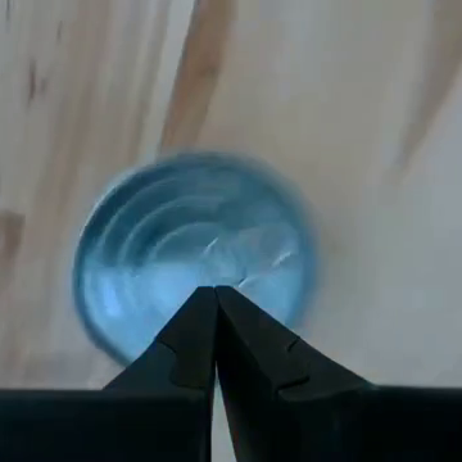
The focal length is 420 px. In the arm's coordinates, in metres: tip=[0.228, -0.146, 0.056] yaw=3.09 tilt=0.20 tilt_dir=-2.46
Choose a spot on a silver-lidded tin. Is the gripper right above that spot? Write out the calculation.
Silver-lidded tin: at (198, 223)
Spot straight below the gripper: (180, 247)
Offset right in the picture ≈ 0.008 m
Offset up in the picture ≈ 0.009 m
Picture right, in the arm's axes = (cos(yaw), sin(yaw)) = (cos(3.09), sin(3.09)) = (-0.999, 0.052)
Picture up, in the arm's axes = (-sin(yaw), cos(yaw)) = (-0.052, -0.999)
Move = offset right × picture right + offset up × picture up = 0.008 × (-0.999, 0.052) + 0.009 × (-0.052, -0.999) = (-0.008, -0.009) m
Goal = tip + move = (0.228, -0.146) + (-0.008, -0.009) = (0.220, -0.155) m
Distance to move = √((-0.008)² + (-0.009)²) = 0.012 m
Lined up (within 0.02 m)? 0.012 < 0.02, so yes
